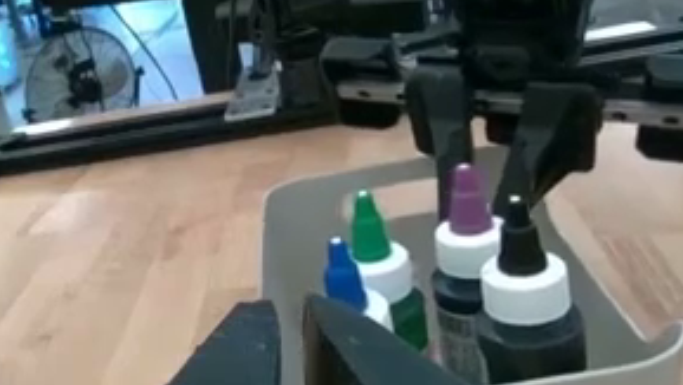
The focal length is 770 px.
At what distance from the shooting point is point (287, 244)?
0.402 meters

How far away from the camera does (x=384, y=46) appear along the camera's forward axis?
0.393 metres

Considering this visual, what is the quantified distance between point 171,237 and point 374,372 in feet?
1.651

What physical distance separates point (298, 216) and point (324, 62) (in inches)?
3.19

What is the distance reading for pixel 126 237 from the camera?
0.580m

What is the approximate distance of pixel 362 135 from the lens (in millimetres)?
706

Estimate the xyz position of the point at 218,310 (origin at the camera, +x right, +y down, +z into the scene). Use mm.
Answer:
(-76, 72, 461)

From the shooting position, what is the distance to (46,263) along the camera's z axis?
0.555 metres

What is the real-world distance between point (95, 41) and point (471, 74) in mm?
3178

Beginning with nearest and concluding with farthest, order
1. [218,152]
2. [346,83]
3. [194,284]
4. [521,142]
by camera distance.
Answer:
1. [521,142]
2. [346,83]
3. [194,284]
4. [218,152]

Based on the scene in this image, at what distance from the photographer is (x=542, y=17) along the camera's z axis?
0.366 metres

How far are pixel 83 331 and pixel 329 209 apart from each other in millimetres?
179

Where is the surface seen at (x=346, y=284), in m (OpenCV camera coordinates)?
(0.000, 0.032, 0.269)

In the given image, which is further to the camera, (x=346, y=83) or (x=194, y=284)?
(x=194, y=284)

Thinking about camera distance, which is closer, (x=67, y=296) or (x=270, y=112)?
(x=67, y=296)

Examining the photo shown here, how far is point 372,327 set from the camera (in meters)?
0.096

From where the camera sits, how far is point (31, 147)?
0.774 meters

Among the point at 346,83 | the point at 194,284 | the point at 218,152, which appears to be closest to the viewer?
the point at 346,83

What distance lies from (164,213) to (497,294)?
1.313 ft

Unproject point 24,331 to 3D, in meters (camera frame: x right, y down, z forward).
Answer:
(-0.203, 0.090, 0.467)

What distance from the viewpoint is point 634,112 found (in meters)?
0.366

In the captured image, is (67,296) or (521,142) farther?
(67,296)

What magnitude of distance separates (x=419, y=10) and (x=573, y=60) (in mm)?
601
